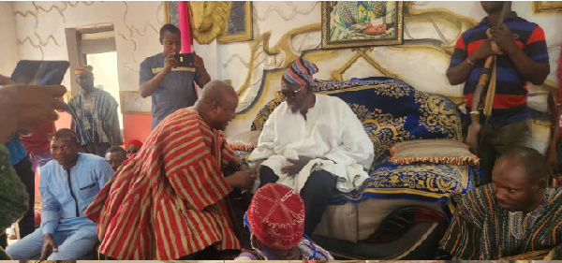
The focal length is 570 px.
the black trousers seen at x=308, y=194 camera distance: 351 cm
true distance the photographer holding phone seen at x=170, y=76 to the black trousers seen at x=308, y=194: 118 cm
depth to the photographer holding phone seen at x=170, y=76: 371 cm
